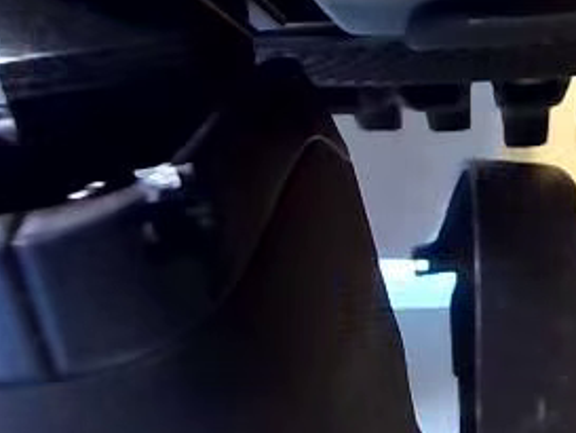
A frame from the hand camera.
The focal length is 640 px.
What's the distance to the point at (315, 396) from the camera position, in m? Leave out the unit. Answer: 0.070
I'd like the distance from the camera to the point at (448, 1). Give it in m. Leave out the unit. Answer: 0.059
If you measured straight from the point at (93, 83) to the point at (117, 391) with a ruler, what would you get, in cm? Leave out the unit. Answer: 3.2
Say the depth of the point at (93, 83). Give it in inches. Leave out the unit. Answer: 2.9
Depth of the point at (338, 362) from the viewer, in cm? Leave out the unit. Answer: 7.6
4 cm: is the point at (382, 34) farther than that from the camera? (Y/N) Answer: Y.
